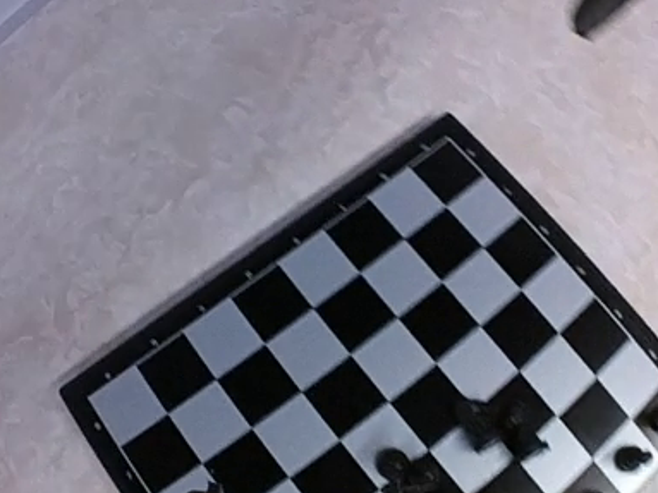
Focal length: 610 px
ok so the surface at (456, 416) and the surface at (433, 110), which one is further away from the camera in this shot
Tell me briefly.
Looks like the surface at (433, 110).
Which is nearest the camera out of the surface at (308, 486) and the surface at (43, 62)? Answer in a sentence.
The nearer one is the surface at (308, 486).
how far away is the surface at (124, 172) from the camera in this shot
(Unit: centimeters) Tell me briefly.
Close to 36.9 cm.
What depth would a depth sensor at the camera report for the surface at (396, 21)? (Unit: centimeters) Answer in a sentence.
That's 41.0 cm.
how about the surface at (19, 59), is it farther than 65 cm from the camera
no
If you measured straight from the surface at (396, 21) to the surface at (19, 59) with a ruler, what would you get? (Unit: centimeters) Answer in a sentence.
That's roughly 28.4 cm.
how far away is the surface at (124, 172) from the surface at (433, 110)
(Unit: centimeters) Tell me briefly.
approx 20.2 cm
